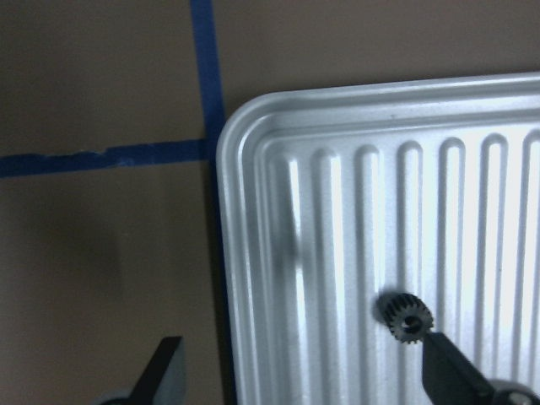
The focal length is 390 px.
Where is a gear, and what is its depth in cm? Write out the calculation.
Location: (407, 316)
Endpoints: (390, 331), (425, 305)
Apparent span = √((425 − 390)² + (331 − 305)²) = 44 px
Actual span ≈ 2.0 cm
Distance = focal length × actual span ÷ apparent span = 390 × 2.0 ÷ 44 = 17.7 cm
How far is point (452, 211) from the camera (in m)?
0.19
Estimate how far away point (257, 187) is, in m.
0.19
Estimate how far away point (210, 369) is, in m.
0.20
